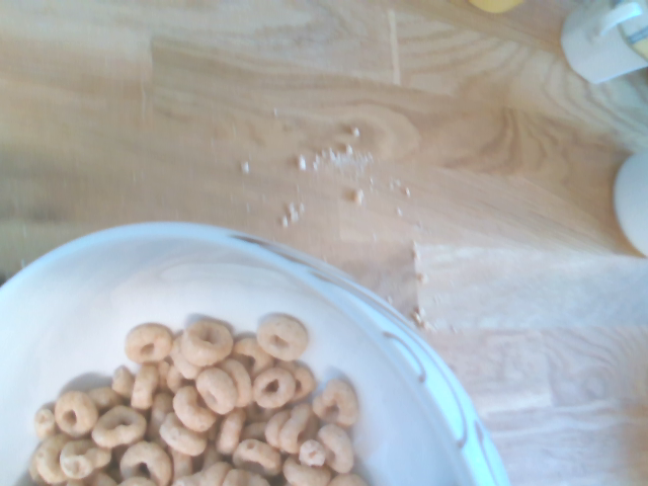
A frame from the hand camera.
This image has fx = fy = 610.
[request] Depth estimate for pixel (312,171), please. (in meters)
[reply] 0.331 meters
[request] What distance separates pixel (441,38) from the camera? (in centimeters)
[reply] 40.2 centimeters
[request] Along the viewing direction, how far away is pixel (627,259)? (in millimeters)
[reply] 450 millimeters
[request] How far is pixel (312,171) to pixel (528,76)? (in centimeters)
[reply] 19.9 centimeters
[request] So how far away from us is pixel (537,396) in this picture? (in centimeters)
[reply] 37.9 centimeters
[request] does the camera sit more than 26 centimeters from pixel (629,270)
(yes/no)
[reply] yes
